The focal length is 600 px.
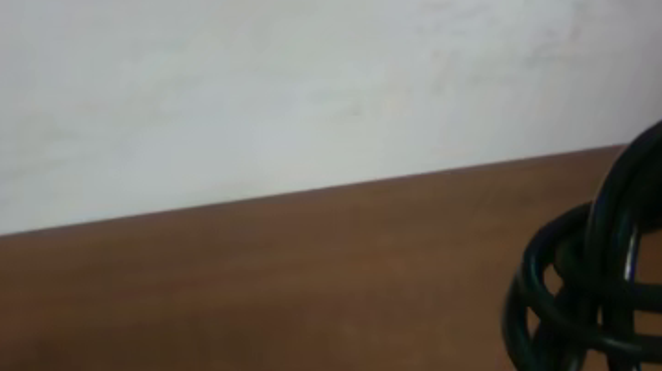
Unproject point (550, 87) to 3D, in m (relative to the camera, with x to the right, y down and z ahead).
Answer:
(0.233, -0.105, 0.697)

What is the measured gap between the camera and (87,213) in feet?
2.044

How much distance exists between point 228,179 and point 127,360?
0.231 m

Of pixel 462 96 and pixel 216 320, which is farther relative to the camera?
pixel 462 96

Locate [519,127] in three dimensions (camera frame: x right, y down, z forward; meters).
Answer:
(0.208, -0.064, 0.721)

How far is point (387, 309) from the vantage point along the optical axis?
0.565 metres

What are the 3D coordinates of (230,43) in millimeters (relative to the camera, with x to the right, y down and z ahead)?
(-94, -133, 555)

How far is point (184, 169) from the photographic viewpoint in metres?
0.626

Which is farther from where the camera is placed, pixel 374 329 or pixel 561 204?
pixel 561 204

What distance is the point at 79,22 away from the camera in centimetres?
50.0

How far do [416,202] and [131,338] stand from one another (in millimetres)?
342

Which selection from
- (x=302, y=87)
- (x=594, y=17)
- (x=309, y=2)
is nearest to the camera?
(x=309, y=2)

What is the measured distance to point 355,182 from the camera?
27.80 inches

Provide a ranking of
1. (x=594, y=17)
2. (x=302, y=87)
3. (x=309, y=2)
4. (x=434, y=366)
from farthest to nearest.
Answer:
(x=594, y=17) → (x=302, y=87) → (x=309, y=2) → (x=434, y=366)

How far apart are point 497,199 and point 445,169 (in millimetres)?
69

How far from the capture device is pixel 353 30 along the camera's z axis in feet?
1.920

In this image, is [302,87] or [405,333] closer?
[405,333]

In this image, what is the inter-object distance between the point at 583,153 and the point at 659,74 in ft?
0.366

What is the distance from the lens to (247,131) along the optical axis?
620 millimetres

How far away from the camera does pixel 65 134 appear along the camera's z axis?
0.559 metres

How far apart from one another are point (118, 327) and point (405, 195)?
0.345 m

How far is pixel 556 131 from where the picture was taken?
0.741m

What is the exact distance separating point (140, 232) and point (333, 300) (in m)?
0.222
